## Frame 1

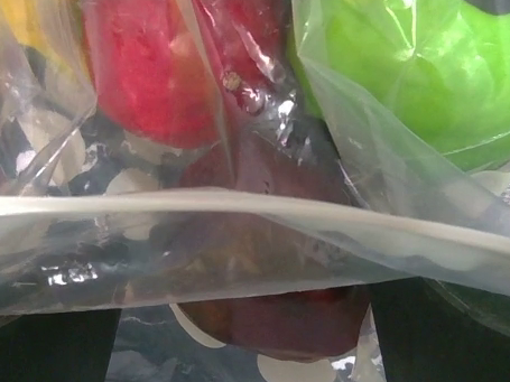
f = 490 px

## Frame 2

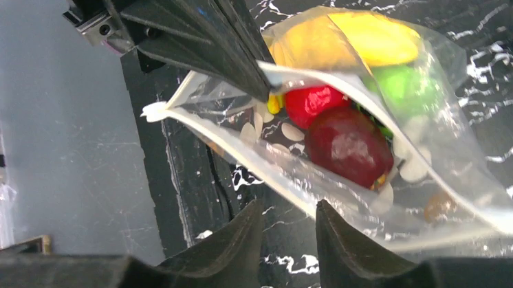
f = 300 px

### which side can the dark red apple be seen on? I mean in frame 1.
Left.

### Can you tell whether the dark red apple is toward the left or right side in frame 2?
Right.

